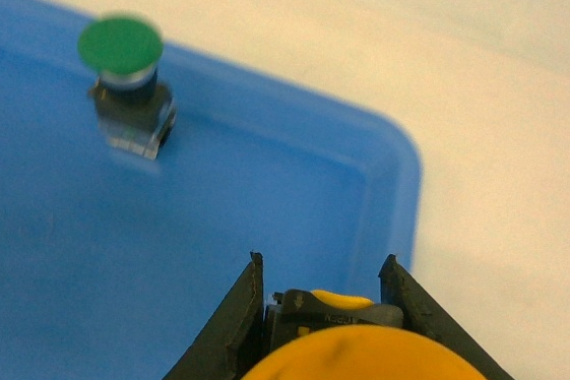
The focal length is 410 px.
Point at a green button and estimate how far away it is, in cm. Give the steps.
Pixel: (118, 45)
Edge pixels: (78, 45), (162, 45)
Apparent span = 162 - 78 = 84 px
Actual span ≈ 3.7 cm
Distance = focal length × actual span / apparent span = 410 × 3.7 / 84 = 18.1 cm
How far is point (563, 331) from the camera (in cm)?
24.4
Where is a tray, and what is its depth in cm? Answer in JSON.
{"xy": [98, 254], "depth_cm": 21.5}
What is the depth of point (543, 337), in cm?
24.0
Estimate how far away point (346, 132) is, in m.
0.26
